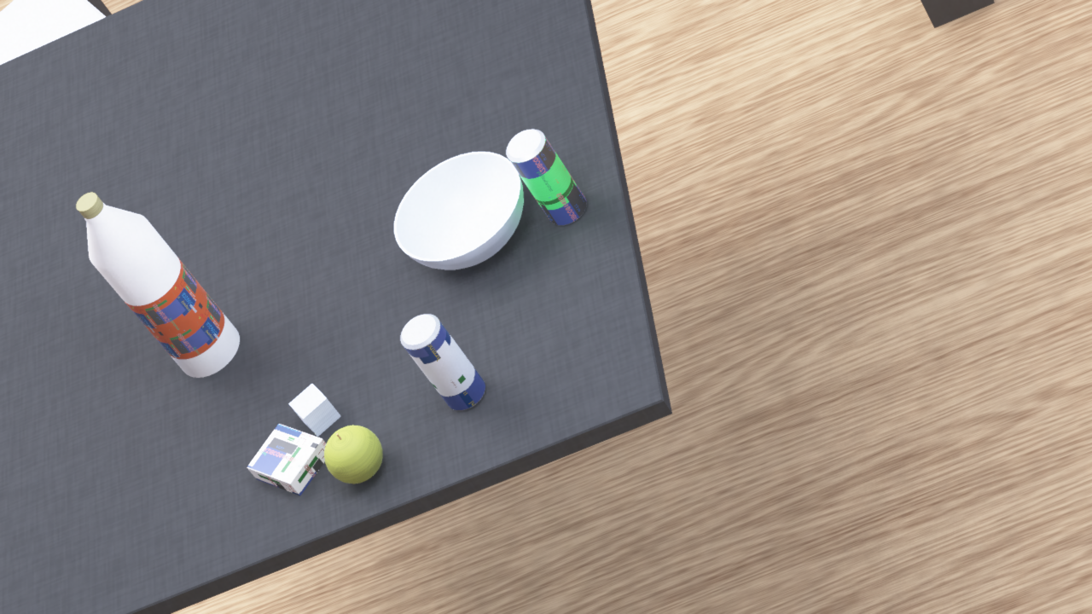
From the viewpoint of this photo, the can at 546,177 is 381 cm away.
The estimated depth of the bottle at 158,288 from the camera is 388 cm.
The distance from the camera to the surface at 483,309 is 385 cm.
The camera sees the bowl at 461,211 at a depth of 397 cm.
